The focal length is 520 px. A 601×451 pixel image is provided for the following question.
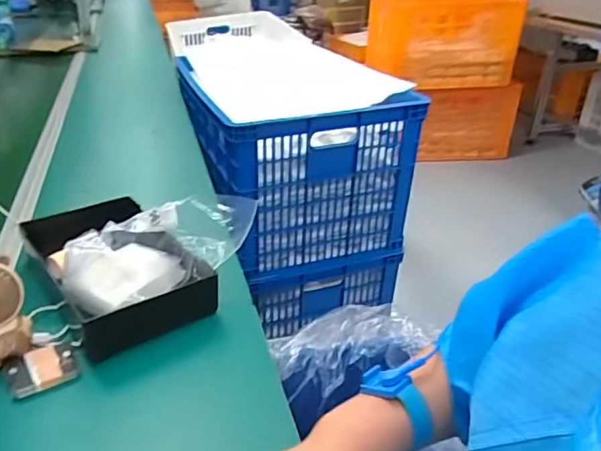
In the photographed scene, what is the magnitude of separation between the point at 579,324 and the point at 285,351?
0.544 m

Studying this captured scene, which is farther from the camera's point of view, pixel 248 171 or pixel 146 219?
pixel 248 171

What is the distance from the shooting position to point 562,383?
251 mm

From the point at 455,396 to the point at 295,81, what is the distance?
1.872 meters

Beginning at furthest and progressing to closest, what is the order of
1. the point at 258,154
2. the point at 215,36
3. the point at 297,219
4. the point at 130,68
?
the point at 215,36, the point at 130,68, the point at 297,219, the point at 258,154

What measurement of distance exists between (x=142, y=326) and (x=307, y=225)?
28.22 inches

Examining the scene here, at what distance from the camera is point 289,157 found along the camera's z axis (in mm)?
1132

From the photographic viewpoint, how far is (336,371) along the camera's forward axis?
0.759 m

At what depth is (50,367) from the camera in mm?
503

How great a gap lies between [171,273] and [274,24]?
1699 millimetres

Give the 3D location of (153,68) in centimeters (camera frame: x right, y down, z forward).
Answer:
(-44.7, -47.4, 154.4)

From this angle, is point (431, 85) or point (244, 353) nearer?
point (244, 353)

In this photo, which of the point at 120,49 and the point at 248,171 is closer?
the point at 248,171

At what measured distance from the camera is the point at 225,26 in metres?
2.096

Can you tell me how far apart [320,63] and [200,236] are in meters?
1.543

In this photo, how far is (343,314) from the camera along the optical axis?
89.9cm

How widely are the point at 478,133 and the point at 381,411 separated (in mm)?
2645

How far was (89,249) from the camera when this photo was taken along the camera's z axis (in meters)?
0.563

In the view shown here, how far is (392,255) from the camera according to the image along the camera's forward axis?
1.362 m

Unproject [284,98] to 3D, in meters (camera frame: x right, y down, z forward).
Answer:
(-0.071, -0.537, 2.204)

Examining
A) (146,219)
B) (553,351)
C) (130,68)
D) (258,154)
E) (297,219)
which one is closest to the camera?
(553,351)

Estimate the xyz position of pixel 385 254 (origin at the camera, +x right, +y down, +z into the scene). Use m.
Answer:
(0.217, 0.076, 1.354)

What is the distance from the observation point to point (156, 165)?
1.466 meters
